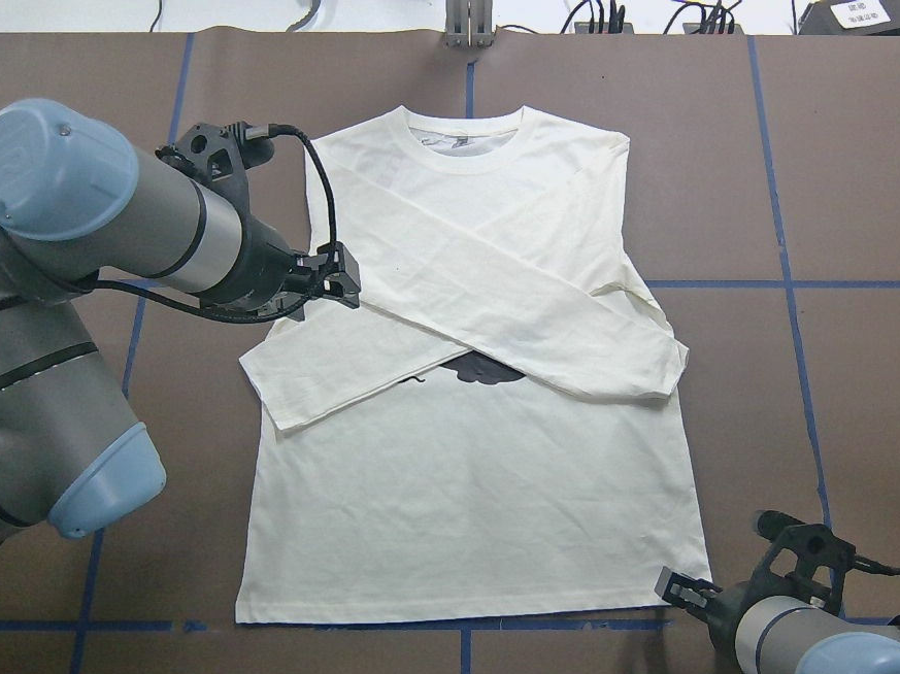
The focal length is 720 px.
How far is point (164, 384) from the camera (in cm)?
84.9
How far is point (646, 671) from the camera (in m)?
0.742
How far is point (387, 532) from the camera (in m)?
0.789
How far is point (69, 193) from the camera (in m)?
0.385
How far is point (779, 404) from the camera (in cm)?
85.1
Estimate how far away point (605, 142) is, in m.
0.965
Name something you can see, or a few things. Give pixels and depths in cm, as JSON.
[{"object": "aluminium frame post", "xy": [469, 24], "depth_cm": 99.1}]
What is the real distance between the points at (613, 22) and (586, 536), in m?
0.809
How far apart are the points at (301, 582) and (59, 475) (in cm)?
36.8
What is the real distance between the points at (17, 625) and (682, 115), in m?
1.004
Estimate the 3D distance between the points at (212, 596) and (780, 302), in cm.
74.1
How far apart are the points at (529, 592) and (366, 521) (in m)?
0.192
